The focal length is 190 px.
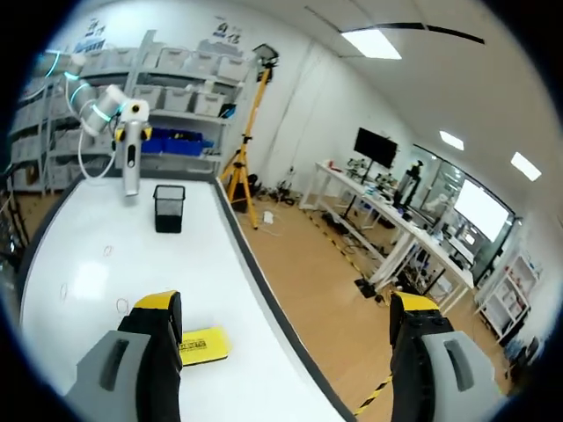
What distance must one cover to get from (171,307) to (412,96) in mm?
4013

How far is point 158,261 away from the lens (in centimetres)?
31.2

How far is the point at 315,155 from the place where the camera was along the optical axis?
9.876 ft

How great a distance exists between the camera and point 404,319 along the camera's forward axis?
0.197 ft

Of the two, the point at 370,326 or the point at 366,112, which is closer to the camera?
the point at 370,326

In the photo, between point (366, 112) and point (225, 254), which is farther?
point (366, 112)

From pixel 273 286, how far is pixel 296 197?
6.253 feet

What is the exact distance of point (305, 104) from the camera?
242.4 centimetres

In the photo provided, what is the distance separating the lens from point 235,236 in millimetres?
481

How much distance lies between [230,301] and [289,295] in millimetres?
1114

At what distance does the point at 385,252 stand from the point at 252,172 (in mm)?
2335

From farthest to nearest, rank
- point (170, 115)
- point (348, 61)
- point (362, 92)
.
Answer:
point (362, 92) → point (348, 61) → point (170, 115)

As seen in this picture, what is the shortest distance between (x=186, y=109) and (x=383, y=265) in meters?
2.492

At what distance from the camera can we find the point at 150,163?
1678 mm

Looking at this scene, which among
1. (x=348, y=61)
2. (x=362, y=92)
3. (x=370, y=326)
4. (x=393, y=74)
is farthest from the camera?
(x=362, y=92)

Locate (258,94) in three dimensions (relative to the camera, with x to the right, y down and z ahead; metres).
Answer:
(-0.270, -1.166, 1.508)

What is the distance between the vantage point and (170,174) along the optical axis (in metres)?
0.632

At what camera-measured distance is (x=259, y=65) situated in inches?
64.33

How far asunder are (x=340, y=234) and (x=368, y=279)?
82.4cm

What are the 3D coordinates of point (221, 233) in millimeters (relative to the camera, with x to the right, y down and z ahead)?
(-171, 48, 468)

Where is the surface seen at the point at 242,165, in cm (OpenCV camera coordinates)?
(-43.8, -49.5, 178.0)

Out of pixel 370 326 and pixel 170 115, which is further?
pixel 170 115

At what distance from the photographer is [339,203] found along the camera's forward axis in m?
3.537
